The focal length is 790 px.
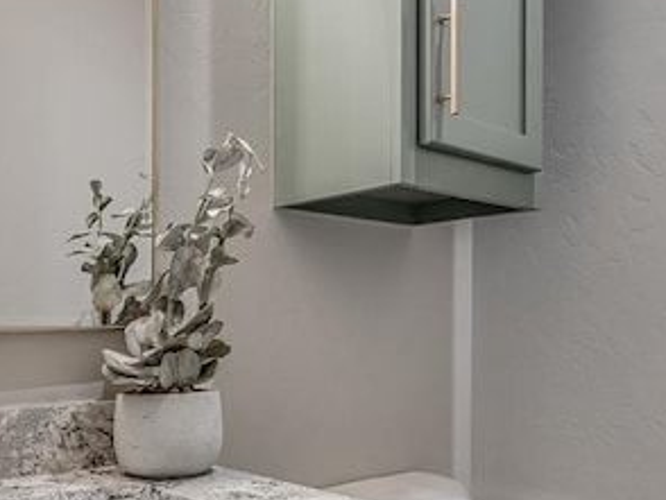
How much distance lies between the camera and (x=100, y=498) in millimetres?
995

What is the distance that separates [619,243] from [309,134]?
2.27 feet

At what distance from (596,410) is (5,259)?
1.17 metres

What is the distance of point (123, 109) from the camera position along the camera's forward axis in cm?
128

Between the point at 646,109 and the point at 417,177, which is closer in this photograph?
the point at 417,177

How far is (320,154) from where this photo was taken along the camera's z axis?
1.36m

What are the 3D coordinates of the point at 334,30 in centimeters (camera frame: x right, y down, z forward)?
(0, -36, 134)

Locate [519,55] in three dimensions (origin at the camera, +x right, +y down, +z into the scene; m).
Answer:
(0.33, -0.34, 1.44)

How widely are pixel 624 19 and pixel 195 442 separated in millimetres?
1216

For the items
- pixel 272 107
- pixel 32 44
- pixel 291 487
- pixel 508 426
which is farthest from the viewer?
pixel 508 426

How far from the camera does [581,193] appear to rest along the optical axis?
1692 millimetres

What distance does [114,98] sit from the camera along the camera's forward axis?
1.27m

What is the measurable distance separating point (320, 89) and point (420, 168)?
0.78 feet

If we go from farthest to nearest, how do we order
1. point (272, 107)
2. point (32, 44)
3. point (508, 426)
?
point (508, 426)
point (272, 107)
point (32, 44)

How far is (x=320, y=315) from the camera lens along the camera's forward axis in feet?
4.98

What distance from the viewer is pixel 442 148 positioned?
4.21 feet

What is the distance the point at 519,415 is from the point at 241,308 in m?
0.73

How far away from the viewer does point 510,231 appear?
1808 millimetres

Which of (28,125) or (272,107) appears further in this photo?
(272,107)

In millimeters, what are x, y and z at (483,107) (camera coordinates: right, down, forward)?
(252, -234, 1354)

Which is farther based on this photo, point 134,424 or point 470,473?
point 470,473

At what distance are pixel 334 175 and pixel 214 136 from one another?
218 mm

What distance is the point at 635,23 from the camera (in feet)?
5.38
